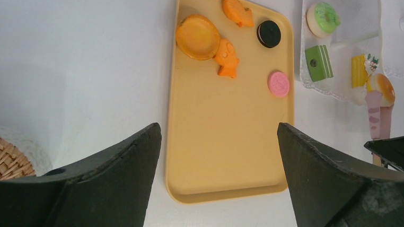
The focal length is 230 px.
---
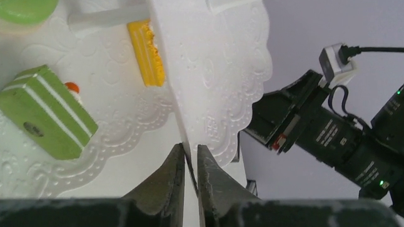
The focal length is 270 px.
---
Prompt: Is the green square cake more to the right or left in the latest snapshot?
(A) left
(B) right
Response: A

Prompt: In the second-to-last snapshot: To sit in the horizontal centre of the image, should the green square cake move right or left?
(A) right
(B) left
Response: B

